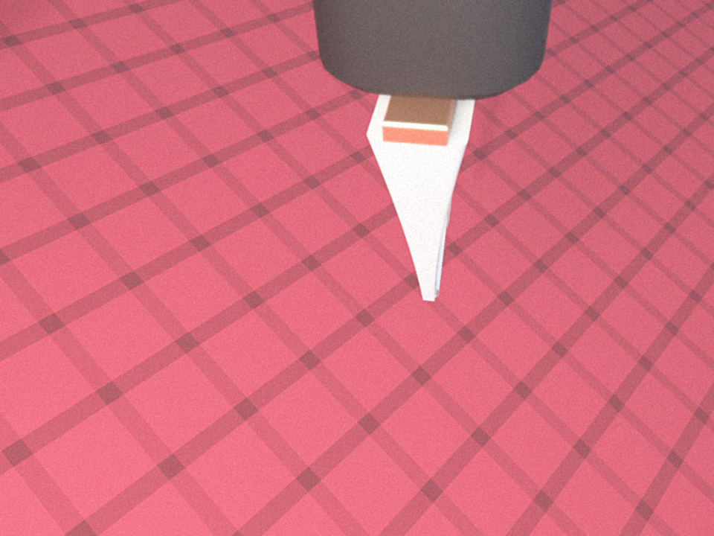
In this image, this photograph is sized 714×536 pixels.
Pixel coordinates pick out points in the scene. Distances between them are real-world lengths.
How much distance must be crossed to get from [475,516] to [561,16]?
50.5 cm

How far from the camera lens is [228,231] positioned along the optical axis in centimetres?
39.2

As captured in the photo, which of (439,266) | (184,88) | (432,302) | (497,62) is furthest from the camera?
(184,88)

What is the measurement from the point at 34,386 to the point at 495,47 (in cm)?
25.0

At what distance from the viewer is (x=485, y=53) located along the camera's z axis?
15.6cm

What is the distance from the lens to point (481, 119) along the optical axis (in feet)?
1.746

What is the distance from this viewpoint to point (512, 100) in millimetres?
561

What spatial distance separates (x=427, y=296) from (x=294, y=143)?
0.227m

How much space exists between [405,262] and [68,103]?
0.217 meters

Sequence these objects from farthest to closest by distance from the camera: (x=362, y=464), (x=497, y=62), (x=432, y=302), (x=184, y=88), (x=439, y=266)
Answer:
(x=184, y=88) > (x=432, y=302) > (x=362, y=464) > (x=439, y=266) > (x=497, y=62)

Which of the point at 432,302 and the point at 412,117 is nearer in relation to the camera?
the point at 412,117

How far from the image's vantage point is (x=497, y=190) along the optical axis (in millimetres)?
490

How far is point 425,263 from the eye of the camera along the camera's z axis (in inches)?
8.97

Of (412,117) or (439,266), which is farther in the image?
(439,266)

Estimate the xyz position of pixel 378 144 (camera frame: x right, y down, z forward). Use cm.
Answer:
(0.5, -3.0, 17.4)

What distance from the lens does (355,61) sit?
165mm

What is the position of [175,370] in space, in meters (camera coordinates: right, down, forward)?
(-0.086, 0.048, 0.334)

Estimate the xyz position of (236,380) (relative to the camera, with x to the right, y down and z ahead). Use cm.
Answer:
(-5.8, 5.4, 34.2)

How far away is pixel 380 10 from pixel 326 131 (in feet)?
1.039

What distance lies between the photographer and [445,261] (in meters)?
0.434

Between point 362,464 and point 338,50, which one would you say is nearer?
point 338,50

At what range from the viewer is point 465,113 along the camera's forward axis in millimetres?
177
